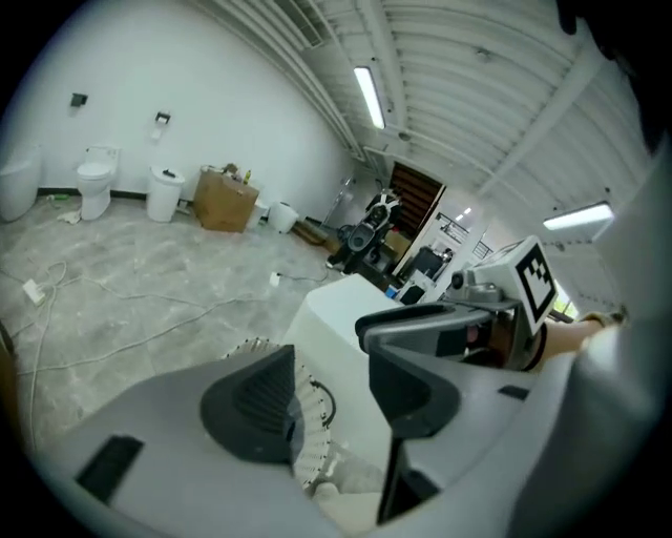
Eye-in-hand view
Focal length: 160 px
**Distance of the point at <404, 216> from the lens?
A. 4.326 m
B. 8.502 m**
A

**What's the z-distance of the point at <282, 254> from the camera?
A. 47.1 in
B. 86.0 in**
B

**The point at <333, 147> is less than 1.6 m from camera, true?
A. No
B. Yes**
A

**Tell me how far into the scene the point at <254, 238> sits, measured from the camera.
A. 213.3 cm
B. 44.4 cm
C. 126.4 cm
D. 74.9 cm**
A

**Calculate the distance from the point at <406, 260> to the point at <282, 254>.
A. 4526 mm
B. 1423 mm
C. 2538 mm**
C

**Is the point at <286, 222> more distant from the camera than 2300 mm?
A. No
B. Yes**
B

